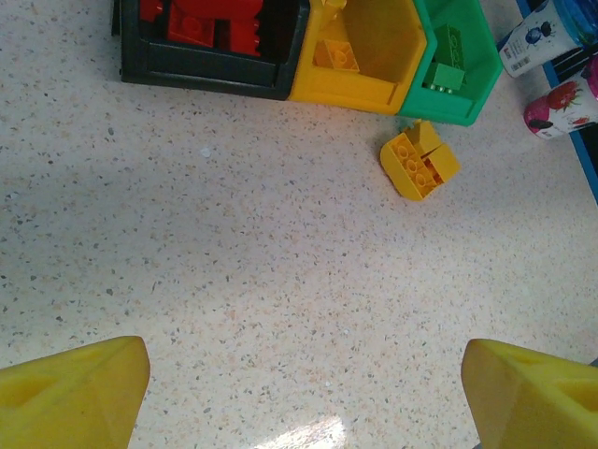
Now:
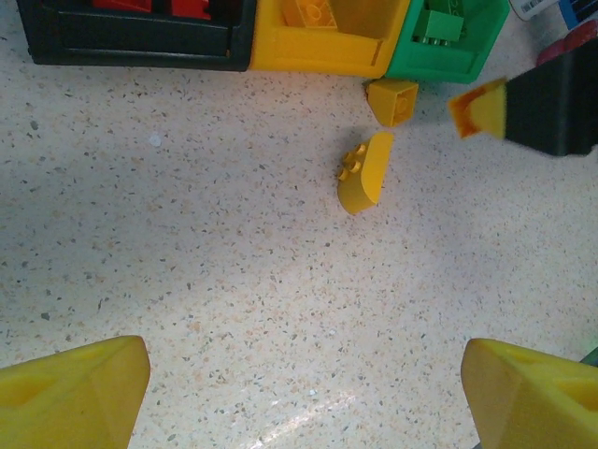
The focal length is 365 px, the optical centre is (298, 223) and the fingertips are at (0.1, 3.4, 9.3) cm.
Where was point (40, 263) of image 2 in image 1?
[108, 246]
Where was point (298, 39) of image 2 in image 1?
[330, 78]
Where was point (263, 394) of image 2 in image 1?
[286, 380]
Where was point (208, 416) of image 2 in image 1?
[239, 395]
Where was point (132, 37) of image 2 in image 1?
[199, 66]
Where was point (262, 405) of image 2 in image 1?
[284, 390]
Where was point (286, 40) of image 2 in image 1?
[320, 78]
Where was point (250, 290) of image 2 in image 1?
[278, 287]
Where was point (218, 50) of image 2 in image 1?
[265, 81]
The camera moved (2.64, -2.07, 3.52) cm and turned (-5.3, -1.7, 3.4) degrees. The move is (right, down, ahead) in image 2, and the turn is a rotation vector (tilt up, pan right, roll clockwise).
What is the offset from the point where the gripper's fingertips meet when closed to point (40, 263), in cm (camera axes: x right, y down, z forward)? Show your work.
Match in image 1: (108, 246)
Lens distortion: small
Without the rotation = (108, 246) rotated by (5.3, 1.7, -3.4) degrees = (123, 223)
Shift in x = 123 − 40 = 83 px
Pixels from centre = 123 − 298 = -175 px
Depth = (focal length × move right − pixels from centre × move ahead) / shift = (365 × 2.64 − (-175) × 3.52) / 83 = (963.6 − (-616)) / 83 = 1579.6 / 83 = 19.0 cm
Right of the camera ≈ -13.6 cm
Down from the camera ≈ 2.1 cm
From the fingertips = (right, down, depth) − fingertips = (-13.6, 2.1, 19.0) − (0.1, 3.4, 9.3) = (-13.7, -1.3, 9.7) cm
Between the fingers? no
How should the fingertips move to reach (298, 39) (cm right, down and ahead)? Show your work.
Match in image 1: (330, 78)
Lens distortion: small
Without the rotation = (330, 78) rotated by (5.3, 1.7, -3.4) degrees = (332, 35)
Shift in x = 332 − 298 = 34 px
Pixels from centre = 332 − 298 = 34 px
Depth = (focal length × move right − pixels from centre × move ahead) / shift = (365 × 2.64 − 34 × 3.52) / 34 = (963.6 − 119.68) / 34 = 843.92 / 34 = 24.8 cm
Right of the camera = (x − centre x) × depth / focal length = (298 − 298) × 24.8 / 365 = 0.0 cm
Down from the camera = (y − centre y) × depth / focal length = (39 − 223) × 24.8 / 365 = -12.5 cm
From the fingertips = (right, down, depth) − fingertips = (0.0, -12.5, 24.8) − (0.1, 3.4, 9.3) = (-0.1, -15.9, 15.5) cm
Between the fingers? no
